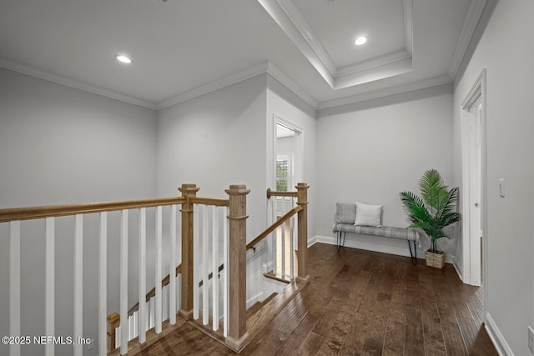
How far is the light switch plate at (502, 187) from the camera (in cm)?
152.0
